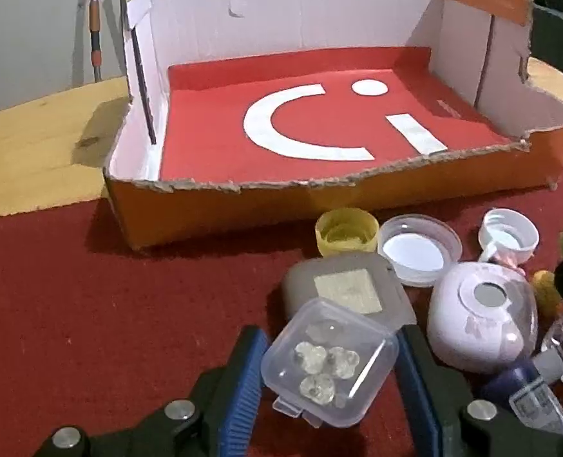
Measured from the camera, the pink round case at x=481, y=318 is 129 mm away.
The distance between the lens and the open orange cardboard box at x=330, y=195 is 182 mm.
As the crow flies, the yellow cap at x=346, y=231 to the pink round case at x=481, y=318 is 83 mm.
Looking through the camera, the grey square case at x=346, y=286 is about 153 mm away.
